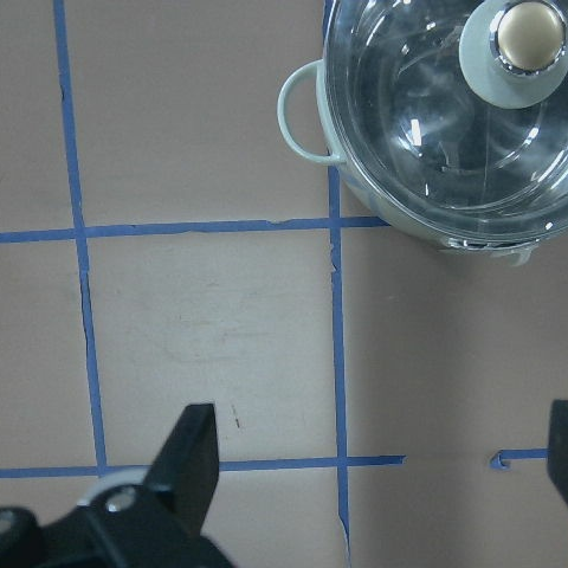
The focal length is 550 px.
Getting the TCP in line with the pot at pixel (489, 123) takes 9.6cm to the right and 10.3cm up.
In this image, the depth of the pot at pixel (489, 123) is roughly 42.9cm.
